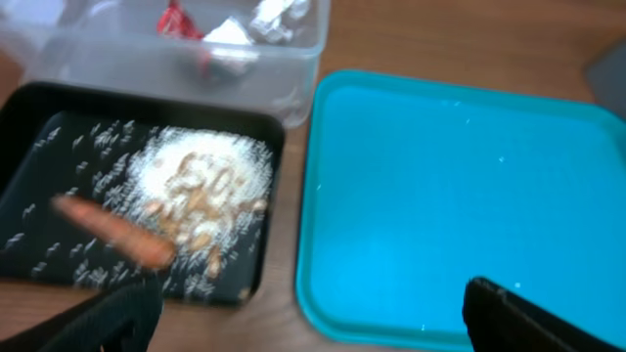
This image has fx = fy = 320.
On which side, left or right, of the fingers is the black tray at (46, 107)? My answer: left.
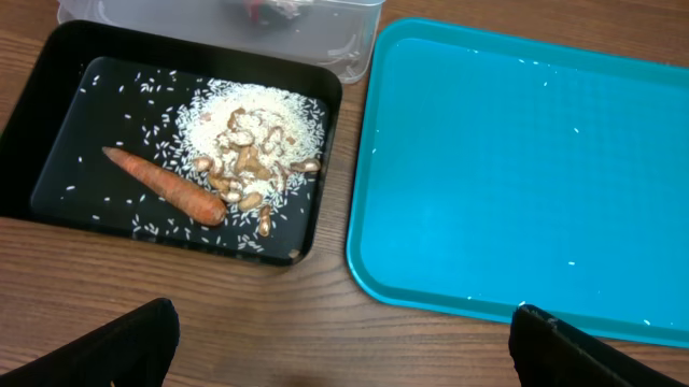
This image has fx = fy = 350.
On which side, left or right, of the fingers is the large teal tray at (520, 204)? My answer: right.
